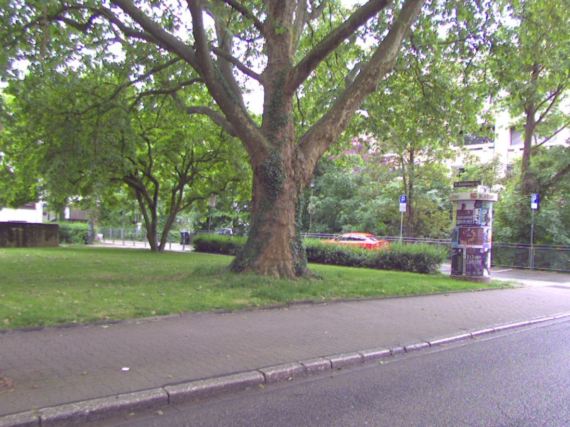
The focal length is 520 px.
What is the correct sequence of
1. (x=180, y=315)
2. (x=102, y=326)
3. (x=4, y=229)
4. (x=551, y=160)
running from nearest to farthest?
(x=102, y=326) → (x=180, y=315) → (x=4, y=229) → (x=551, y=160)

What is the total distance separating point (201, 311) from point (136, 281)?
3.34 metres

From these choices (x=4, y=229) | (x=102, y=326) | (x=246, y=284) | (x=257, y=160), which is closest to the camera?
(x=102, y=326)

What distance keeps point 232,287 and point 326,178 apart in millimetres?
26355

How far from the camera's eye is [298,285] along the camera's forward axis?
1117 centimetres

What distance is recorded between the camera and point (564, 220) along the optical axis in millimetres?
24772

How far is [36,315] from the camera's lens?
7.12m

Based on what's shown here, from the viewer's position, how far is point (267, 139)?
39.7 feet

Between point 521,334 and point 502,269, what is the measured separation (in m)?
15.8

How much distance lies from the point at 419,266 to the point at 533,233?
8313 millimetres

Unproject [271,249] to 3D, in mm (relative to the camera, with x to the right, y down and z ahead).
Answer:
(-336, 833, 12183)

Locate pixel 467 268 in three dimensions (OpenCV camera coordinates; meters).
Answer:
(5.77, 1.70, 16.56)

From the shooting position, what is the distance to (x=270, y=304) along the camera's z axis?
31.3 ft

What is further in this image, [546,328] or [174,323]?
[546,328]

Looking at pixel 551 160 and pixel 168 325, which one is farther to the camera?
pixel 551 160

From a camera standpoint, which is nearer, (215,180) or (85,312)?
(85,312)

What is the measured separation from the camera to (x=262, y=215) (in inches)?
483

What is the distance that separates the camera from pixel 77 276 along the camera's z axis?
1204 cm

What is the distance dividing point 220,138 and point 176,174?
17.7 feet

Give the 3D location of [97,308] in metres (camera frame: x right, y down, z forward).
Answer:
(-2.92, 1.42, 7.85)

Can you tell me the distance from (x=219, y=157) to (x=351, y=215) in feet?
40.0

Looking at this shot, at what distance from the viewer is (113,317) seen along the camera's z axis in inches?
299

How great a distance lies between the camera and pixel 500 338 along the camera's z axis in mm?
8360
